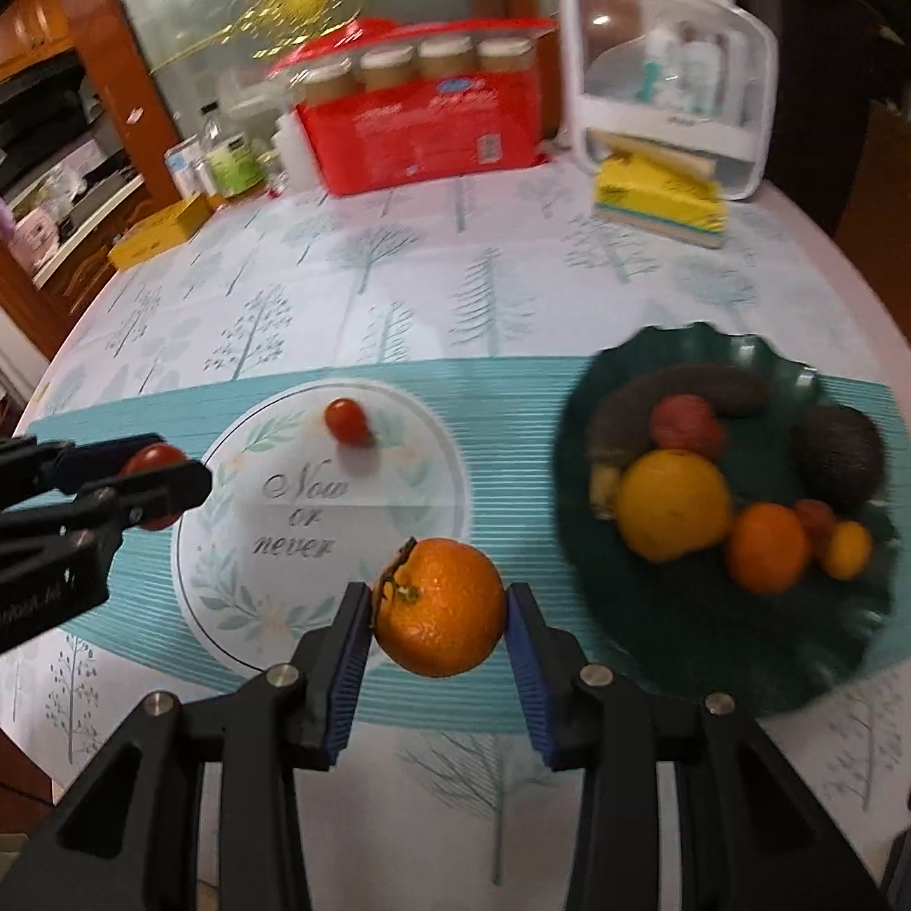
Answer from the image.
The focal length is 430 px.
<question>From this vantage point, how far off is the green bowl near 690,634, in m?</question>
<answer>0.169 meters or so.</answer>
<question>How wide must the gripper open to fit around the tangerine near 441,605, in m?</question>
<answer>Looks like 0.034 meters.</answer>
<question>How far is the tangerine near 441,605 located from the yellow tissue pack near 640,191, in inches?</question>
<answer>About 16.2 inches apart.</answer>
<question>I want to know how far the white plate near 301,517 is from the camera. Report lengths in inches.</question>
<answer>That's 9.6 inches.</answer>
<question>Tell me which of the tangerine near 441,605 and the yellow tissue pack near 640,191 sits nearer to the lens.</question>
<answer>The tangerine is closer.</answer>
